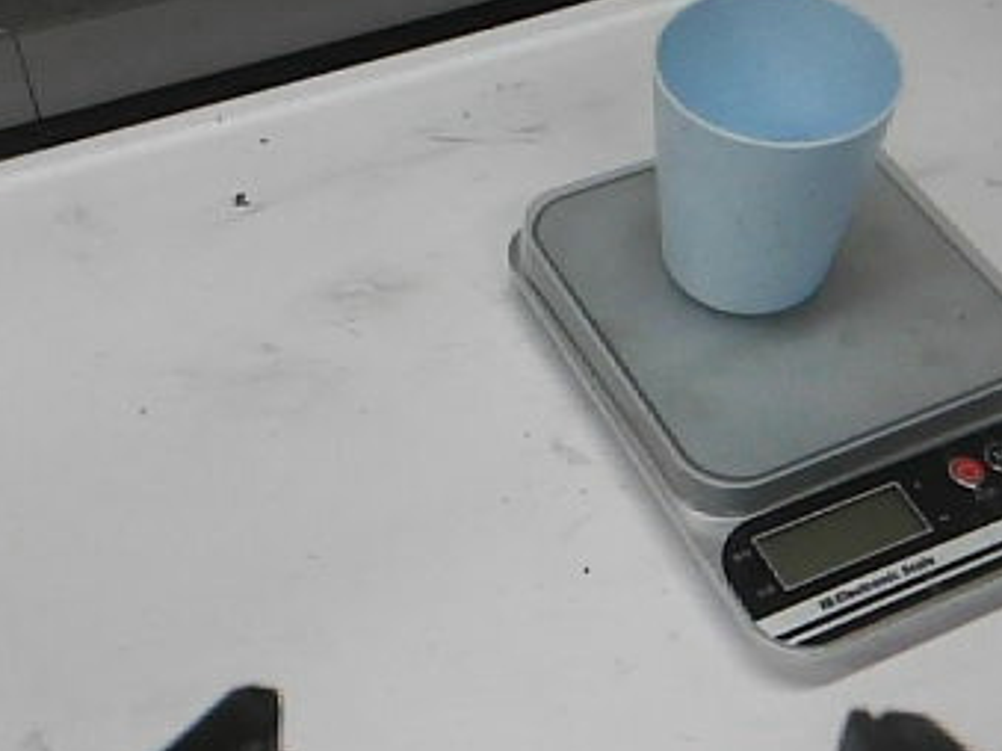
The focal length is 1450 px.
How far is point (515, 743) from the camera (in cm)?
42.4
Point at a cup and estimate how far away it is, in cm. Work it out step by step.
Pixel: (778, 81)
Edge pixels: (657, 150), (879, 150)
Size in pixels = 879 - 657 = 222 px
Actual size ~ 6.6 cm
Depth = focal length * actual size / size in pixels = 1450 * 6.6 / 222 = 43.1 cm
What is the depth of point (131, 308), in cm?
52.6
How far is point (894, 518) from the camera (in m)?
0.453
